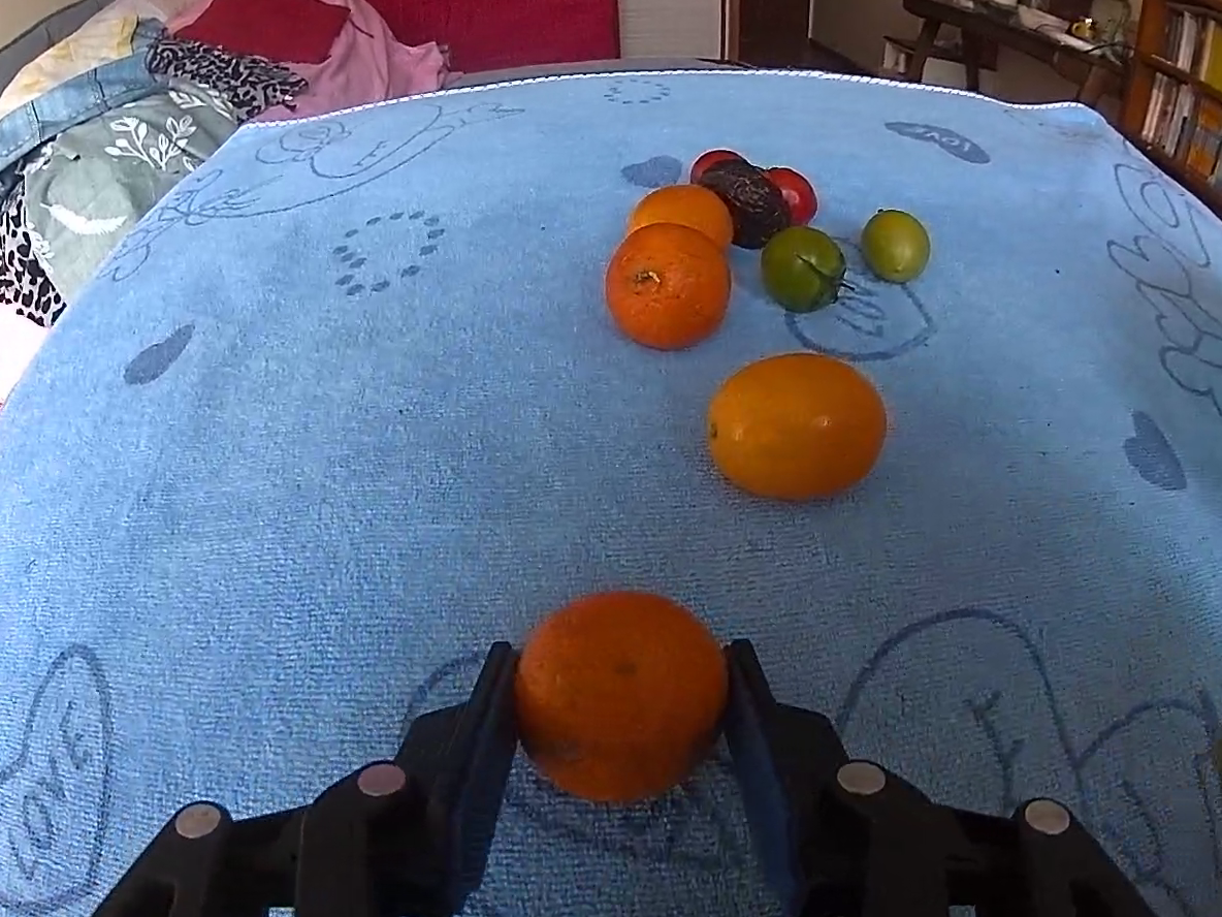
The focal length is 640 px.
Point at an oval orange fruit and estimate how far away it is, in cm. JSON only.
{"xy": [796, 427], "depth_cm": 14.1}
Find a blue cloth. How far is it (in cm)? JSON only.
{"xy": [344, 422], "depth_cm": 17.6}
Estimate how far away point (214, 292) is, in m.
0.229
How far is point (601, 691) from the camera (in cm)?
10.0
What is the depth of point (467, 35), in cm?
229.3
